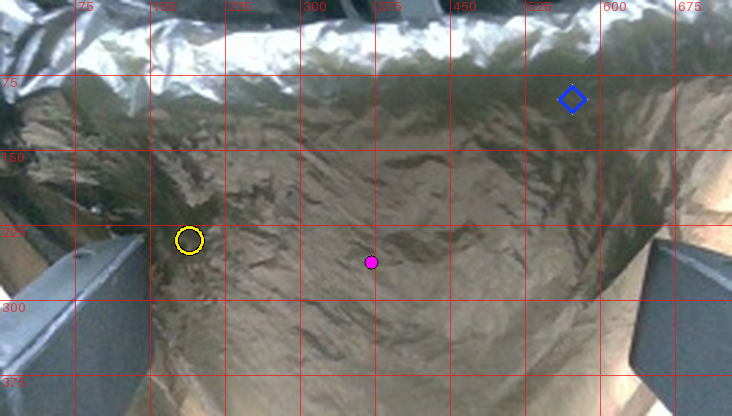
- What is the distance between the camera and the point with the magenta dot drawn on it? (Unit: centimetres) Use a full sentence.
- The point with the magenta dot drawn on it lies at roughly 9.4cm from the camera.
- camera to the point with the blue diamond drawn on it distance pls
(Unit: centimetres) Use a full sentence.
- The z-distance from the camera to the point with the blue diamond drawn on it is 8.0cm.
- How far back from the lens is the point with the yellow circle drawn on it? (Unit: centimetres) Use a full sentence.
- The camera sees the point with the yellow circle drawn on it at a depth of 9.5cm.
